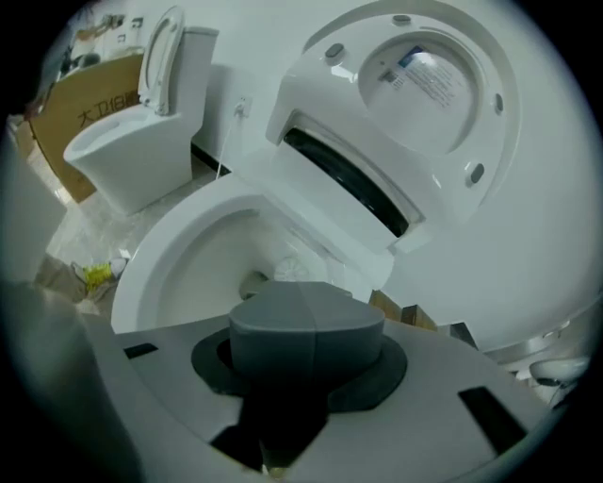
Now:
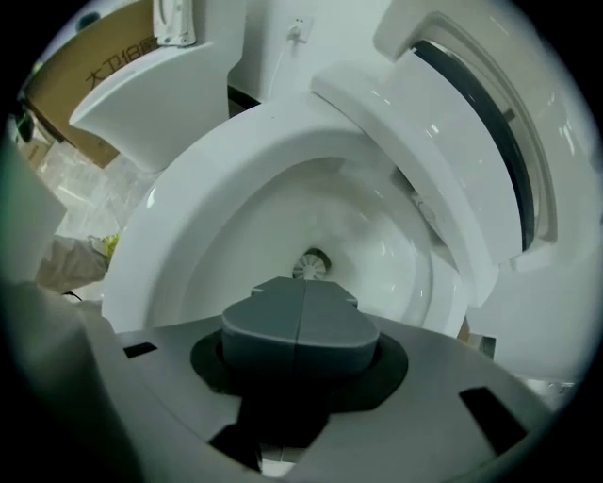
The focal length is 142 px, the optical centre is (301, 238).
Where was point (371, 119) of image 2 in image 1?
[265, 188]
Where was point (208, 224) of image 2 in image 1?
[184, 246]
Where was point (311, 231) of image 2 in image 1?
[252, 259]
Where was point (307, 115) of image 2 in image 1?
[231, 192]
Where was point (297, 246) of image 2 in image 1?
[242, 271]
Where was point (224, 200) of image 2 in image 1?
[191, 236]
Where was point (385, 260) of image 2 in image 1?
[306, 272]
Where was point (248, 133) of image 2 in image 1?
[201, 205]
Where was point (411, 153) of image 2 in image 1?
[285, 203]
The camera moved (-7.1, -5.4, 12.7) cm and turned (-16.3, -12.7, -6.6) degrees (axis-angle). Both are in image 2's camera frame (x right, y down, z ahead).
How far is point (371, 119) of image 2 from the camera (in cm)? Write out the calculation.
Match in image 1: (265, 188)
Lens distortion: too large to triangulate
Depth by eye ≈ 11.2 cm
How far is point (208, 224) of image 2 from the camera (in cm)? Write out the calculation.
Match in image 1: (184, 246)
Lens distortion: too large to triangulate
Depth by eye ≈ 8.8 cm
